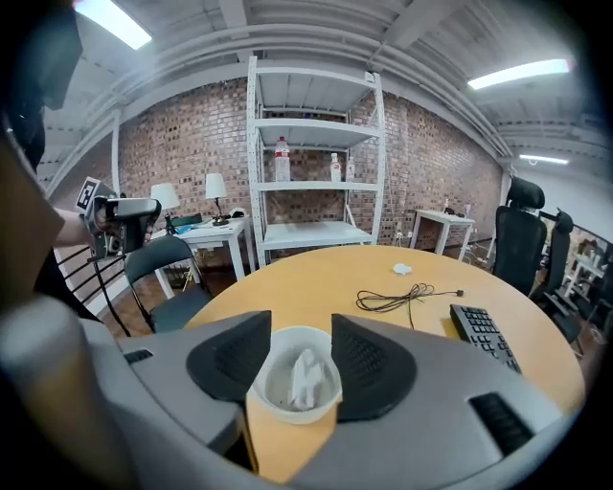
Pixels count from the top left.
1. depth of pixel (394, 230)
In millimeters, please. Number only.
1774
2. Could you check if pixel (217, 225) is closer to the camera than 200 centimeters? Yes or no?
Yes.
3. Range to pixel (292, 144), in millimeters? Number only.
1242
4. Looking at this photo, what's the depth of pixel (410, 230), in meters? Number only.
1.806
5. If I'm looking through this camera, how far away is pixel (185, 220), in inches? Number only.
40.2
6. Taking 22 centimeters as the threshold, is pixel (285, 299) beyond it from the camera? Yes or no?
Yes.
